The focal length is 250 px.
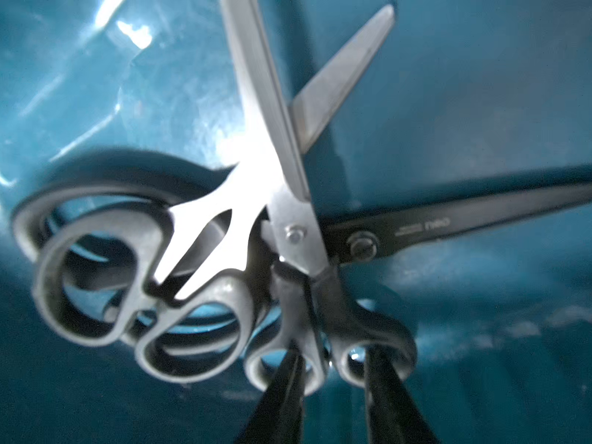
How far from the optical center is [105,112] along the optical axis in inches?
2.73

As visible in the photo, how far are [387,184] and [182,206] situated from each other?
0.059 meters

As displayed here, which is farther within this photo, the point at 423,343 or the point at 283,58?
the point at 423,343

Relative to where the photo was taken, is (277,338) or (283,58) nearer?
(283,58)

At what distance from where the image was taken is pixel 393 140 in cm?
6.2

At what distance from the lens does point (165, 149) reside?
0.072 m

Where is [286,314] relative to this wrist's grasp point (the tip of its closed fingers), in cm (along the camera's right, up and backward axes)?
(-1.3, 2.1, 1.1)

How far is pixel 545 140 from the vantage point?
5.6cm

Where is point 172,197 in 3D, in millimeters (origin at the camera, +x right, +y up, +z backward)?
(-35, 7, -75)

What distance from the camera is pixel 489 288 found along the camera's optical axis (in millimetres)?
82

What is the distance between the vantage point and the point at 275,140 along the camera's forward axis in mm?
61

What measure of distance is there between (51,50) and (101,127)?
1.6 centimetres

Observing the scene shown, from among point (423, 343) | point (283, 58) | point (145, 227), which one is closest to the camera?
point (283, 58)

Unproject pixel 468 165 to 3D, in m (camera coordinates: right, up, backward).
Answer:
(0.046, 0.014, -0.062)

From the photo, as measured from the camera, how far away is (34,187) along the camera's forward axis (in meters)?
0.085

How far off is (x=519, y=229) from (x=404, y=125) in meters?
0.049

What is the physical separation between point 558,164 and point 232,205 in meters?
0.088

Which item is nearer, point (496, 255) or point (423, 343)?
point (496, 255)

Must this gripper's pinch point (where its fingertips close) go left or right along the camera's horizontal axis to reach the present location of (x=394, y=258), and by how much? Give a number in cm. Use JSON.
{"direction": "right", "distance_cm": 2.2}

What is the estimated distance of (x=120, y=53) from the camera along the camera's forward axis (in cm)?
6.2

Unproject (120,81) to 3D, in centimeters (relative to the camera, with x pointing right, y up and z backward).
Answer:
(-4.2, 3.2, -6.5)

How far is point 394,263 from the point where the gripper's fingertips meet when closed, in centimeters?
4.6

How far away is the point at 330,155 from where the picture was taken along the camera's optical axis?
2.61 inches

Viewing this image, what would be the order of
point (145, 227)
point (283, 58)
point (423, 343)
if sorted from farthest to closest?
point (423, 343) > point (145, 227) > point (283, 58)

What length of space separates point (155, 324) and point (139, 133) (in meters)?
0.057

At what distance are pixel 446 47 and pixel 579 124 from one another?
3.8cm
